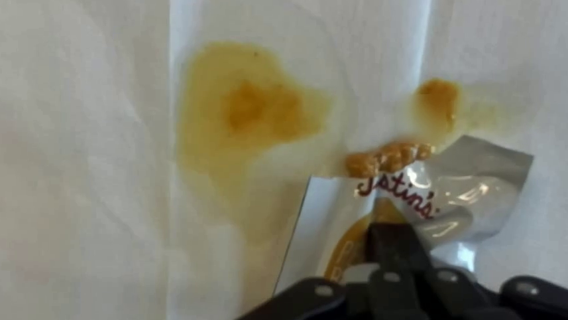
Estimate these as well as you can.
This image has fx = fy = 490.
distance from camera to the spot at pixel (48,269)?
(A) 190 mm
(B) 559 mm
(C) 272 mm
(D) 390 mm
A

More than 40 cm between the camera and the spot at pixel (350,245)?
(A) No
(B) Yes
A

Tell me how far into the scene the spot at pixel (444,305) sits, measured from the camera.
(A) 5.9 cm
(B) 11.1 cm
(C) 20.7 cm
B

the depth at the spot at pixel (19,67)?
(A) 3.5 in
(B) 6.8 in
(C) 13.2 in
B

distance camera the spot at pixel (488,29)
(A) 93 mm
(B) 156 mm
B

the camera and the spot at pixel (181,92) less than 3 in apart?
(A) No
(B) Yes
A

